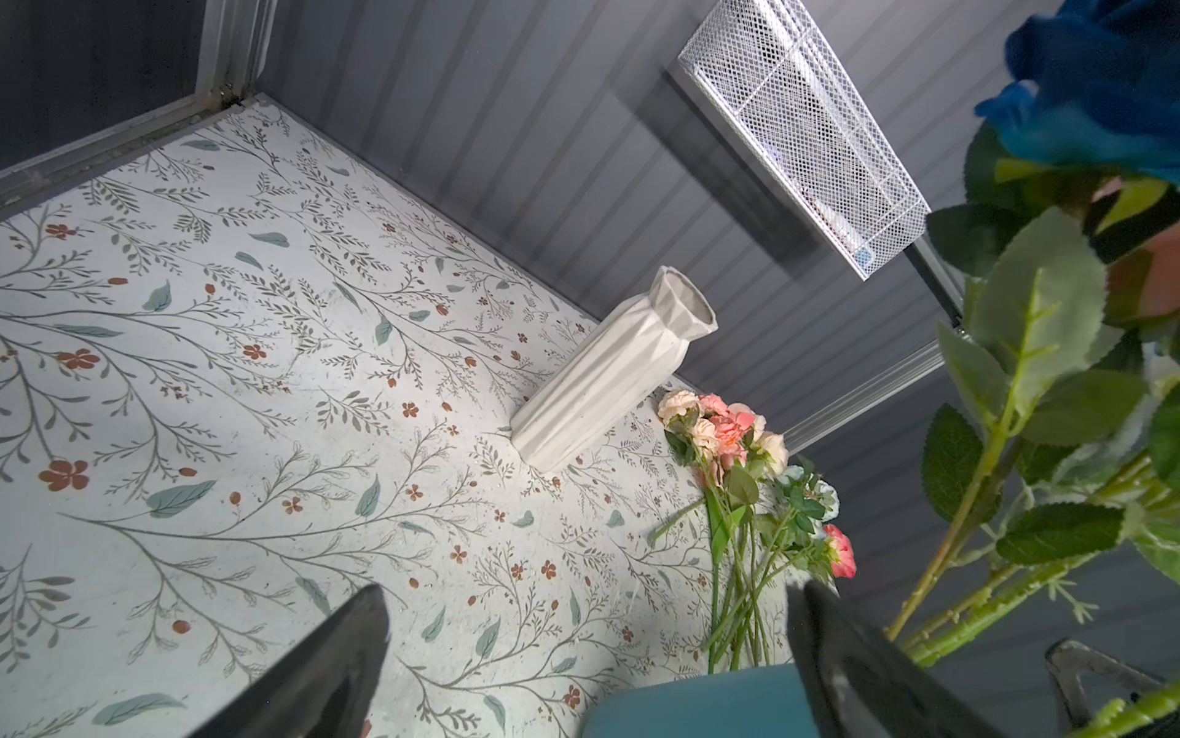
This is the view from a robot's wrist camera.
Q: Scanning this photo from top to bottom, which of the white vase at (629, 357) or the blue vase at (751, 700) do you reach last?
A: the blue vase
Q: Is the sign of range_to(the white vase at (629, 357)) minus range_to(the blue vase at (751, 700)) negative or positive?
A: positive
